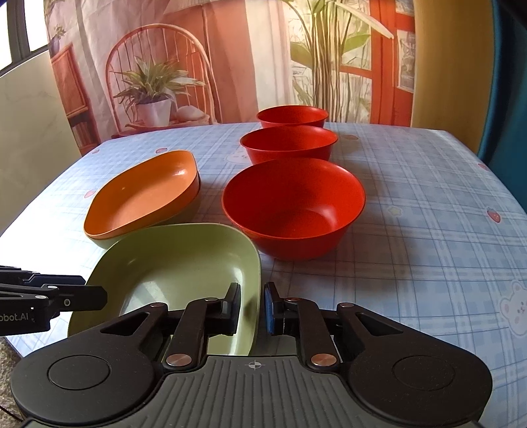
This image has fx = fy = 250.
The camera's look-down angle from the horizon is 40°.
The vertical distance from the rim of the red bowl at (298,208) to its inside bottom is 1.8 in.
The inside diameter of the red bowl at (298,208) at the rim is 4.4 in.
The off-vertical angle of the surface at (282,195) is 32°.
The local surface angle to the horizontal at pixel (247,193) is 59°.
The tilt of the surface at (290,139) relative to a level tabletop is 58°.
